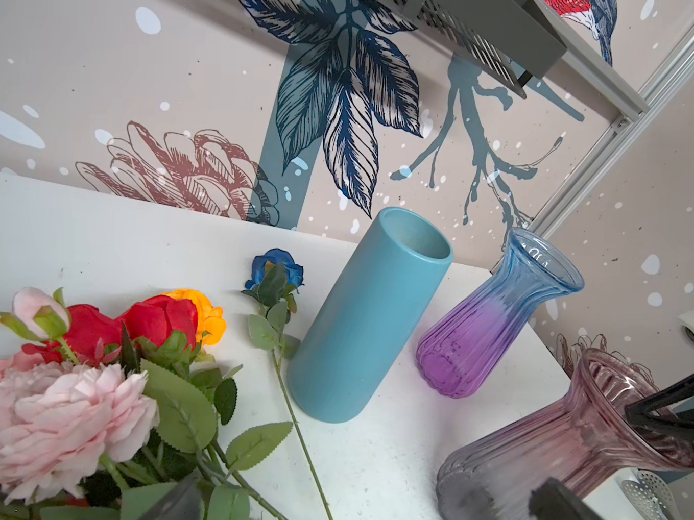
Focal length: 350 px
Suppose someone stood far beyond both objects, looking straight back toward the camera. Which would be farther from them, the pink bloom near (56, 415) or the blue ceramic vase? The pink bloom
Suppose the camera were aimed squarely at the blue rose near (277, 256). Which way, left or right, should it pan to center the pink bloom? Left
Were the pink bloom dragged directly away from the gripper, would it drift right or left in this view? Left
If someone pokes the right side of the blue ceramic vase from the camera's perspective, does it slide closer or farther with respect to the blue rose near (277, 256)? Closer
